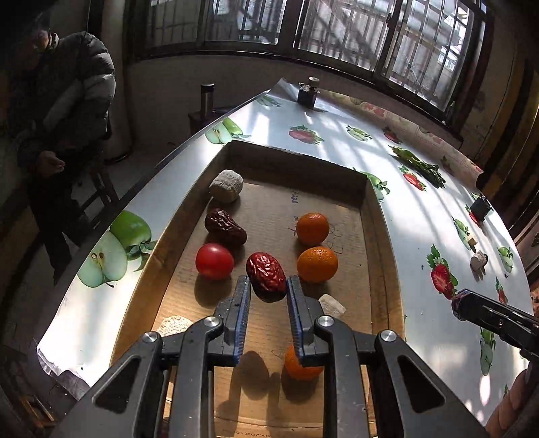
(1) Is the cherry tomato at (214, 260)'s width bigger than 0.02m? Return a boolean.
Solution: True
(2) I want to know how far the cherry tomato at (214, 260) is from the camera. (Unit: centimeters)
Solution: ~15.8cm.
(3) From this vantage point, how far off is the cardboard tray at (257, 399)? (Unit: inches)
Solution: ~4.5in.
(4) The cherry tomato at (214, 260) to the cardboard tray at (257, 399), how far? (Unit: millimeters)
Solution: ~115mm.
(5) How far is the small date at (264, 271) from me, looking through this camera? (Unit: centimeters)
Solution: ~11.7cm.
